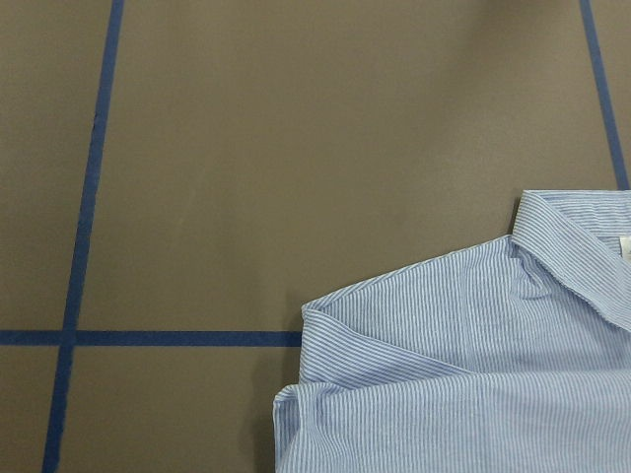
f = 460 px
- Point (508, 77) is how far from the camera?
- 364 millimetres
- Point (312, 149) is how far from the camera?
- 336 millimetres
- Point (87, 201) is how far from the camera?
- 315 millimetres
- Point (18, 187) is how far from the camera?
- 313 millimetres
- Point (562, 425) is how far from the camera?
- 290 millimetres
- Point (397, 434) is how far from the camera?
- 282 millimetres
